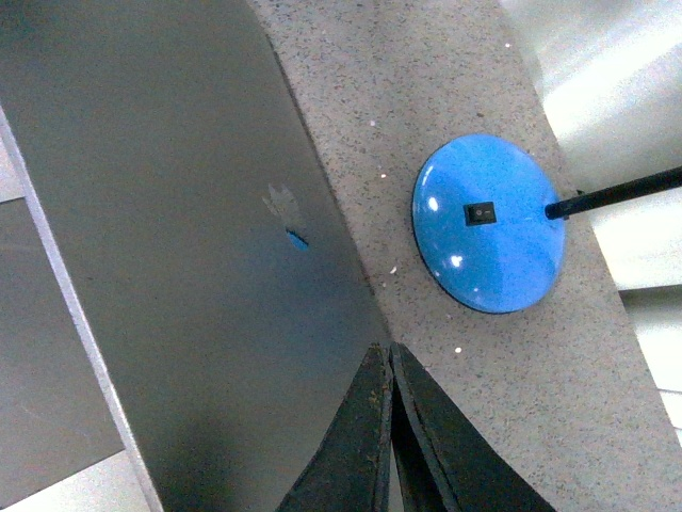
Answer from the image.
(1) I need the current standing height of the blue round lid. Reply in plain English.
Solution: Its top is 3.6 centimetres up.
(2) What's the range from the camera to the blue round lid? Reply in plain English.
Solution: Somewhere near 29.6 centimetres.
